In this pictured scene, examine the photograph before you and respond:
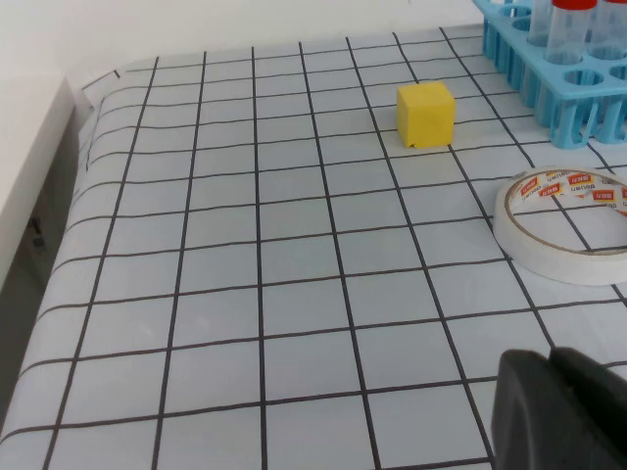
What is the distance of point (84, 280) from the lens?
0.367 meters

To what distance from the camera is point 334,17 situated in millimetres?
645

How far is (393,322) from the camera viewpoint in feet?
1.074

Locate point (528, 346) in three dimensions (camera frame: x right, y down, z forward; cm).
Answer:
(11.0, 5.5, 31.0)

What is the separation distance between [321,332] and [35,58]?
48.1 cm

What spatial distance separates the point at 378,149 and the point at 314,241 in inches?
4.78

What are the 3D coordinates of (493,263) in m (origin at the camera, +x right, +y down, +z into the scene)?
(0.106, 0.014, 0.359)

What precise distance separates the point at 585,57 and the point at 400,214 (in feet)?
0.617

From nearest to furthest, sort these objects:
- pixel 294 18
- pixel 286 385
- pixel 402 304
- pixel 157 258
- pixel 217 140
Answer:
pixel 286 385 → pixel 402 304 → pixel 157 258 → pixel 217 140 → pixel 294 18

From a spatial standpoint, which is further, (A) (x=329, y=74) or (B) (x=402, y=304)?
(A) (x=329, y=74)

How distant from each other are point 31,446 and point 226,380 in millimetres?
94

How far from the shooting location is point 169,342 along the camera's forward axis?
0.325m

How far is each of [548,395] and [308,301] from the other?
0.255m

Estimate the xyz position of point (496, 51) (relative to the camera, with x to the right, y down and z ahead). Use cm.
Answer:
(16.9, -17.7, 56.3)

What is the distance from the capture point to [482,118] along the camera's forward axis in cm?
49.4

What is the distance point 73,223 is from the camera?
41.6cm

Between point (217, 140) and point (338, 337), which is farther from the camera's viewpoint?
point (217, 140)

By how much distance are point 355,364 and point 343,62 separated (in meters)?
0.383

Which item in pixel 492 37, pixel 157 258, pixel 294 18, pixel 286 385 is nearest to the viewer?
pixel 286 385

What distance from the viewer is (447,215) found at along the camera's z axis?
0.397 metres

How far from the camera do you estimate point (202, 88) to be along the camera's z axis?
22.47 inches

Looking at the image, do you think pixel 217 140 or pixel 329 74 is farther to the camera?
pixel 329 74

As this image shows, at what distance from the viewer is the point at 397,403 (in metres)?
0.288
